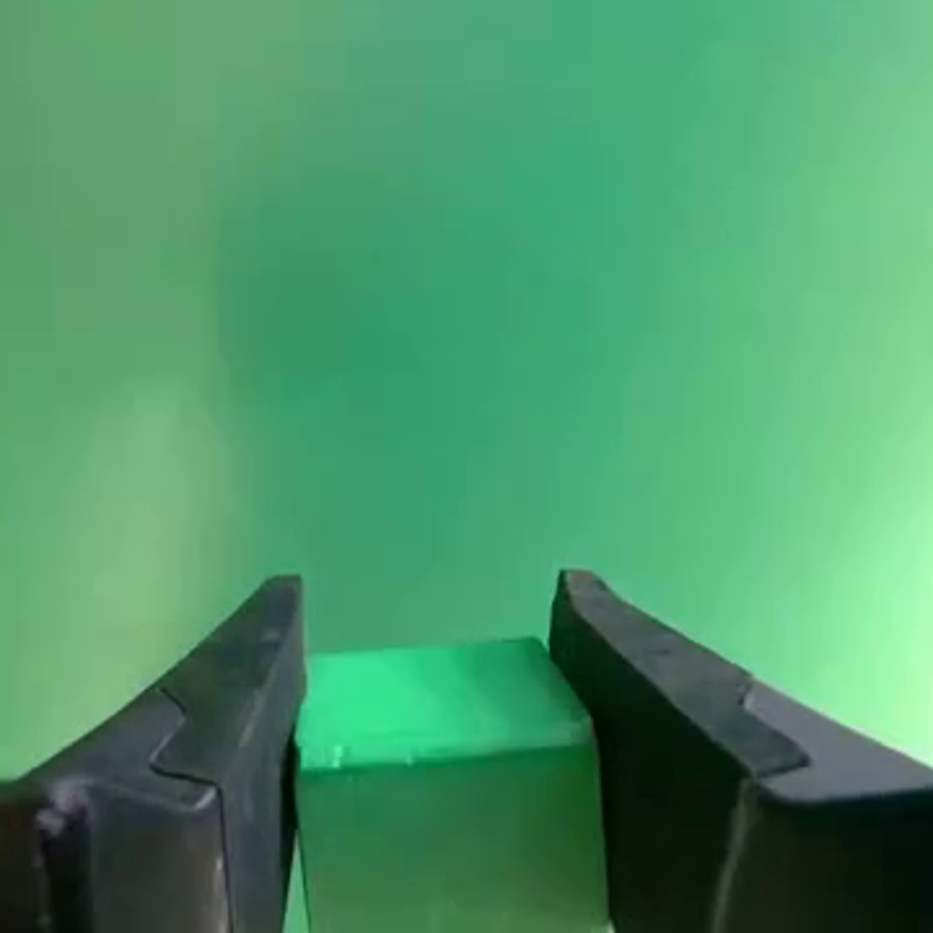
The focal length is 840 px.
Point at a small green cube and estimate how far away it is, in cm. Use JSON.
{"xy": [441, 752], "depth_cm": 7.7}
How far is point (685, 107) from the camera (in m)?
0.186
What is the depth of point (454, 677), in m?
0.092
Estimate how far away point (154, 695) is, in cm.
7.3
